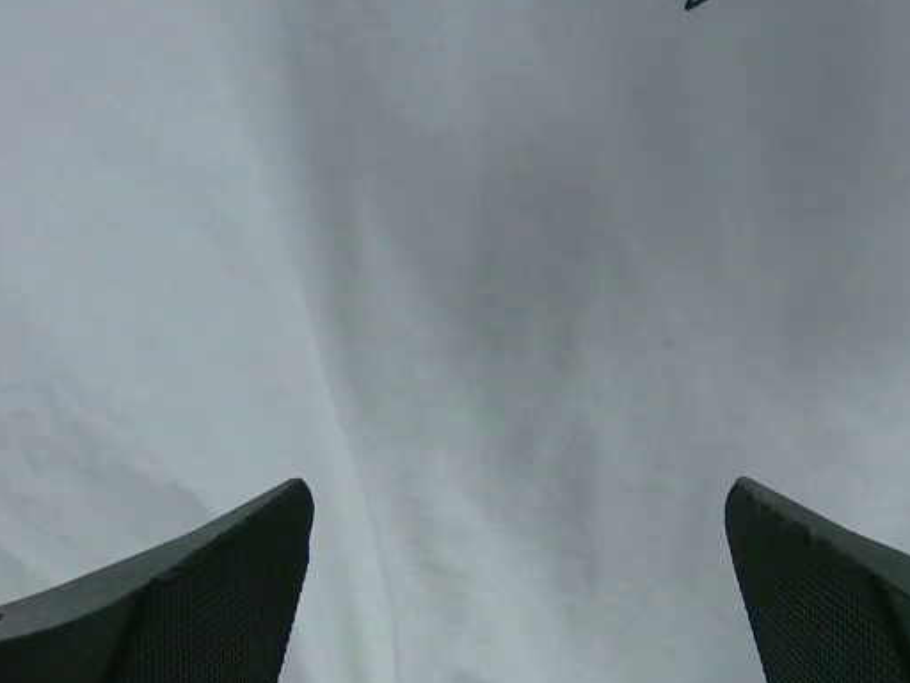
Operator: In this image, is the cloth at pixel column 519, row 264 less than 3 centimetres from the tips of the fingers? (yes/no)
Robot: No.
